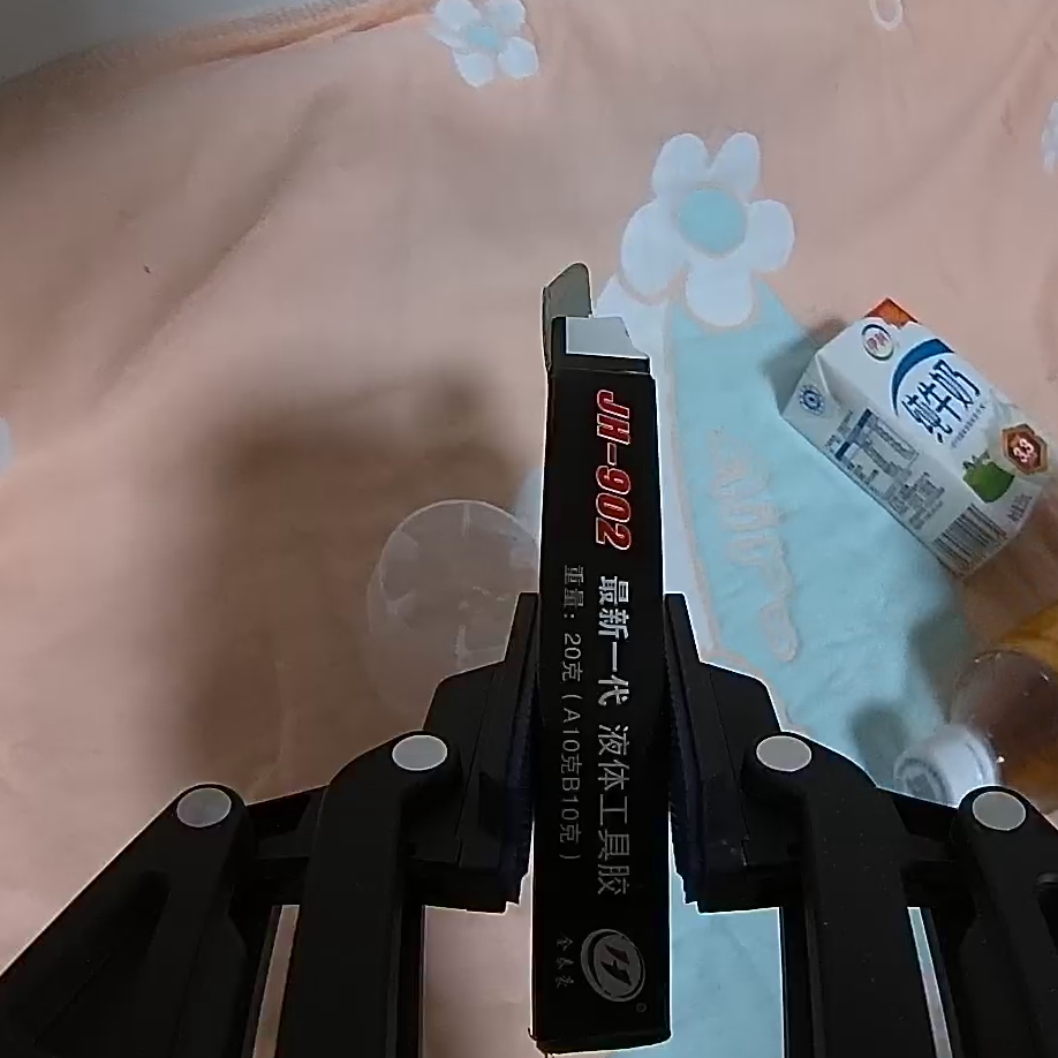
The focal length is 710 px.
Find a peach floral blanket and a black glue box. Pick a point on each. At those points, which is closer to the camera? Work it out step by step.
Peach floral blanket: pixel (135, 293), depth: about 18.6 cm
Black glue box: pixel (599, 673), depth: about 9.7 cm
Comparison: 9.7 < 18.6
Answer: black glue box
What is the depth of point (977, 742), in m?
0.176
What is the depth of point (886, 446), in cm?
25.8
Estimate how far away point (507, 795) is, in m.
0.077
